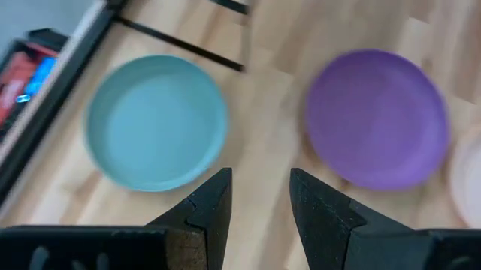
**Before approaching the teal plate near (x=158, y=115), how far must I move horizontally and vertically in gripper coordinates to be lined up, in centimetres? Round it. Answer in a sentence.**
Aligning the claw with the teal plate near (x=158, y=115) in the gripper frame takes 13 cm to the left and 3 cm down.

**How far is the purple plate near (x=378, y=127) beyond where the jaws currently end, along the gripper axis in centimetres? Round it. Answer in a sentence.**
Along the gripper's pointing direction, the purple plate near (x=378, y=127) lies ahead of the fingertips by 23 cm.

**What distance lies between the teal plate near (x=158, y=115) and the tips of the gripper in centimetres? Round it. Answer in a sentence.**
The teal plate near (x=158, y=115) is located 27 cm from the end effector's fingertips.

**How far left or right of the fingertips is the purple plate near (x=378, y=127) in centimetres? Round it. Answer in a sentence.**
In the left-right direction, the purple plate near (x=378, y=127) is displaced from the claw by 18 cm to the right.

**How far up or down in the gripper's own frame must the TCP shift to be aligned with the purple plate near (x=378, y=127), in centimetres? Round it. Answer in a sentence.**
The up/down offset of the purple plate near (x=378, y=127) from the tool axis, in the end effector's frame, is 5 cm down.

